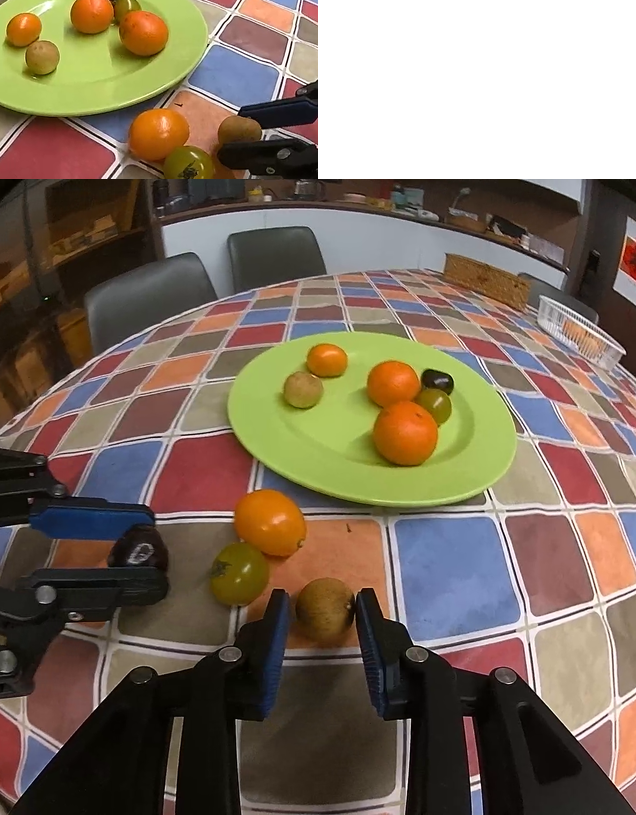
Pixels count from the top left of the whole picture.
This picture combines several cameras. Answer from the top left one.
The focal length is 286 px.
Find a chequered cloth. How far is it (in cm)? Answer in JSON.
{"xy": [40, 167], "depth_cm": 16.8}
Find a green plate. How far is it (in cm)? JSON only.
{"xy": [87, 92], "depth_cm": 19.2}
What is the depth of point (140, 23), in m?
0.21
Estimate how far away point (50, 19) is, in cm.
26.3
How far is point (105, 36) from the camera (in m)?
0.25
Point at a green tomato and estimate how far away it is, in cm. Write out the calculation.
Location: (188, 169)
Edges: (166, 157), (213, 178)
Size in pixels = sqrt((213 - 166)^2 + (178 - 157)^2) = 51 px
Real size ≈ 2.9 cm
Distance = focal length * real size / size in pixels = 286 * 2.9 / 51 = 16.3 cm
